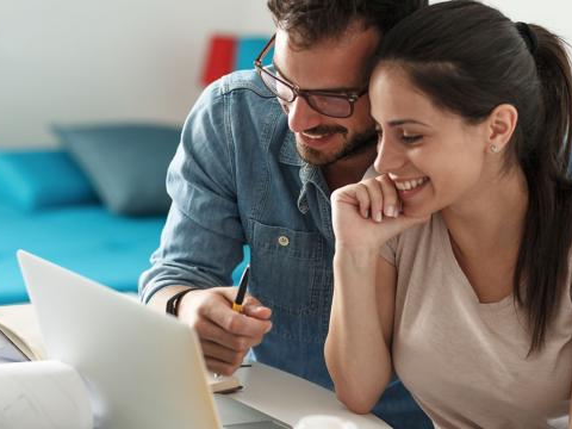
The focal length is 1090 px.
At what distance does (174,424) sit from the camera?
1054 mm

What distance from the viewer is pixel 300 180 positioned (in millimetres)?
1659

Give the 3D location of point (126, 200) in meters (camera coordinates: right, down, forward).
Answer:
(-0.48, -0.04, 3.26)

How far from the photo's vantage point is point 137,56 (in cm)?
402

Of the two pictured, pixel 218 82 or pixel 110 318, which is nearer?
pixel 110 318

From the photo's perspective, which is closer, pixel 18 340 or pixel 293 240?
pixel 18 340

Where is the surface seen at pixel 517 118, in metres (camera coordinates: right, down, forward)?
(0.28, -0.12, 1.34)

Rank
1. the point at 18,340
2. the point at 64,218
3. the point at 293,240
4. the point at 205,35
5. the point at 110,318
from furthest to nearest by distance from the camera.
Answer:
the point at 205,35
the point at 64,218
the point at 293,240
the point at 18,340
the point at 110,318

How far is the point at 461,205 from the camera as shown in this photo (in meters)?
1.42

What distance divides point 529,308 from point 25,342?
0.63 metres

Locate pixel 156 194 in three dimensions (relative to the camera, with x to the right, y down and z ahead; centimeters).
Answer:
(-39, -6, 329)

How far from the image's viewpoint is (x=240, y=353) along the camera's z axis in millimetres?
1319

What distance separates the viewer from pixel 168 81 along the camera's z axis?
412 centimetres

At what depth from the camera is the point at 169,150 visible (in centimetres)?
348

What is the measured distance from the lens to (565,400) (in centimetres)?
139

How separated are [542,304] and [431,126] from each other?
0.91ft

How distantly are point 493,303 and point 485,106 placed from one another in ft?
0.90

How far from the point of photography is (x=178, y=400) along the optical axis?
3.37 ft

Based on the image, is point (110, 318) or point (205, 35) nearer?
point (110, 318)

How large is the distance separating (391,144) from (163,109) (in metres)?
2.91

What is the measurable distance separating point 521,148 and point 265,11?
2.70 meters

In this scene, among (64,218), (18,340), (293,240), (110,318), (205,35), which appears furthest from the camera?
(205,35)

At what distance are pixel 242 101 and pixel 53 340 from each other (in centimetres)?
65
